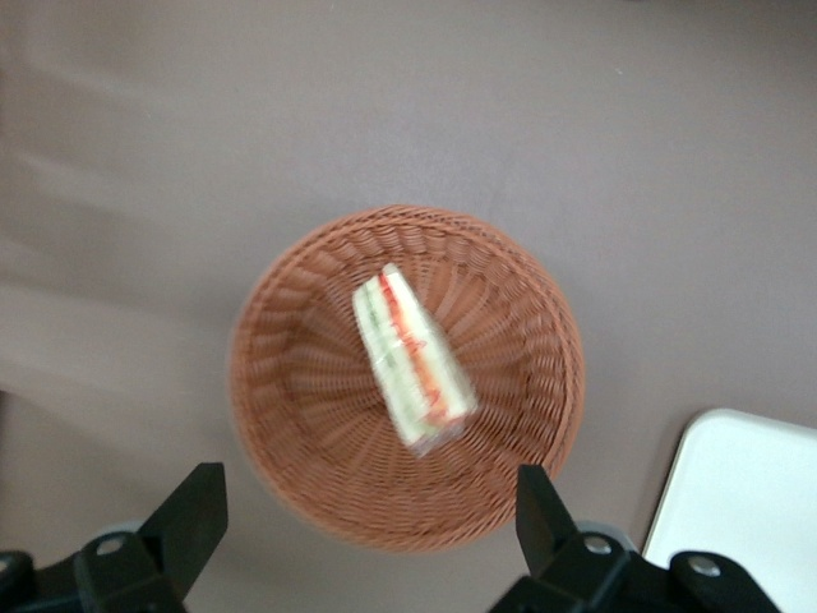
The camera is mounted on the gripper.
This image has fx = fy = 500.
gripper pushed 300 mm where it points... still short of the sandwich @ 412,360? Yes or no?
no
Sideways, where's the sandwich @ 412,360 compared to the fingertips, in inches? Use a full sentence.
Compared with the fingertips, the sandwich @ 412,360 sits off to the side by 0.5 in to the right.
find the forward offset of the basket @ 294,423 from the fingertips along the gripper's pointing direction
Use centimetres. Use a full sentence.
In the pointing direction, the distance still to close between the jaws and the basket @ 294,423 is 27.9 cm.
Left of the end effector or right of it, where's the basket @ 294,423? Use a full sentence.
In this image, the basket @ 294,423 sits on the gripper's left.
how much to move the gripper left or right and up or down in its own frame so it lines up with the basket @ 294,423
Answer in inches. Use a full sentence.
The sideways and vertical offset from the gripper's axis to the basket @ 294,423 is 3.7 in to the left and 3.8 in down.
